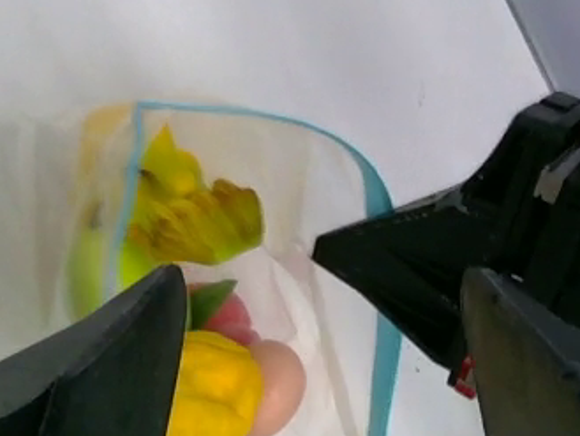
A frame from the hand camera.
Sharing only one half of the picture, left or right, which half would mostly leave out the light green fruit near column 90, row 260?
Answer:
Right.
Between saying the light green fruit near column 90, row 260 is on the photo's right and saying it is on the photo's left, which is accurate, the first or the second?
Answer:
The second.
